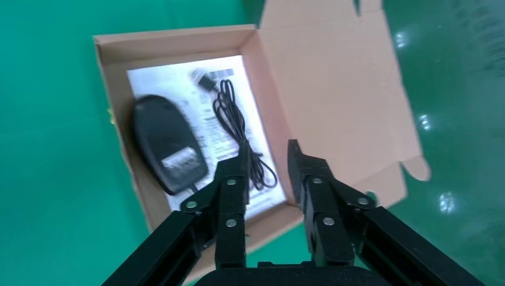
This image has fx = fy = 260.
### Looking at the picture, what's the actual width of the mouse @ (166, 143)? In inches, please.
roughly 2.3 inches

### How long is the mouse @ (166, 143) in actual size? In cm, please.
roughly 10.9 centimeters

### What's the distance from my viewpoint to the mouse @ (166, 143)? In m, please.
roughly 0.270 meters

